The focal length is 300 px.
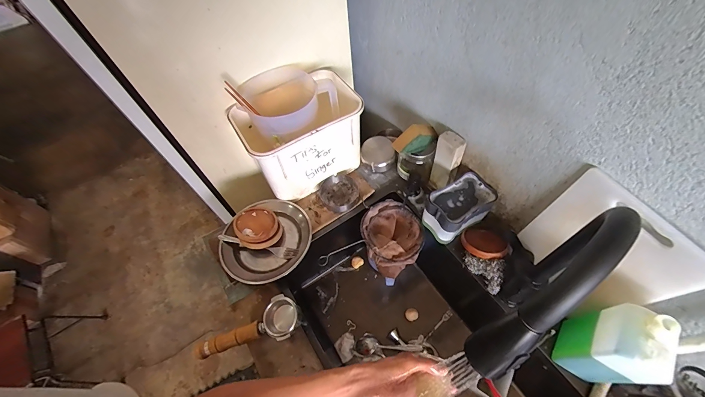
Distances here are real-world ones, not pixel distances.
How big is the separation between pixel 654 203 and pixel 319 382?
0.546 metres

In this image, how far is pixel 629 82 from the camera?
35.4 cm

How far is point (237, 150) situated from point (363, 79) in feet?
1.403

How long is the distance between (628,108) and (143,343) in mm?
2080

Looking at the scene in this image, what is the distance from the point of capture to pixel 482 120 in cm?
57.3

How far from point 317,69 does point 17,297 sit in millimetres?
2119

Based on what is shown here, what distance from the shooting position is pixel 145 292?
5.575 ft

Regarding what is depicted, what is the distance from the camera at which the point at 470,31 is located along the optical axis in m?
0.502

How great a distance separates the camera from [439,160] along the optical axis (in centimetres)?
70.4

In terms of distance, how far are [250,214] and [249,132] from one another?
0.210 m

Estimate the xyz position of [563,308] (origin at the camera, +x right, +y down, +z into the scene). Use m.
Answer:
(0.197, 0.103, 0.277)

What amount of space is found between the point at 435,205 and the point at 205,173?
2.072 feet

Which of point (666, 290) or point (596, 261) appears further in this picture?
point (666, 290)

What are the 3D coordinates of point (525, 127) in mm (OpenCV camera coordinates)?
(292, -120, 501)

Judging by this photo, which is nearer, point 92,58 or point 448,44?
point 448,44

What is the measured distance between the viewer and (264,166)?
2.051 feet

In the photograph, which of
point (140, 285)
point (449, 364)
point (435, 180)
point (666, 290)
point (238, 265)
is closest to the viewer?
point (666, 290)

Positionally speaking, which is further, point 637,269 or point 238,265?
point 238,265

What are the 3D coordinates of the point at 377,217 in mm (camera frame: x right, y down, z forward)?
(61, 47, 733)

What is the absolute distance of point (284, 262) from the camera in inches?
26.51

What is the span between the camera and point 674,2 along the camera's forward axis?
0.293 meters

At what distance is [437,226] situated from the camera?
67.2 cm

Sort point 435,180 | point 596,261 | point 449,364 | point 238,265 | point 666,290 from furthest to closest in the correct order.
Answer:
point 435,180
point 238,265
point 449,364
point 666,290
point 596,261
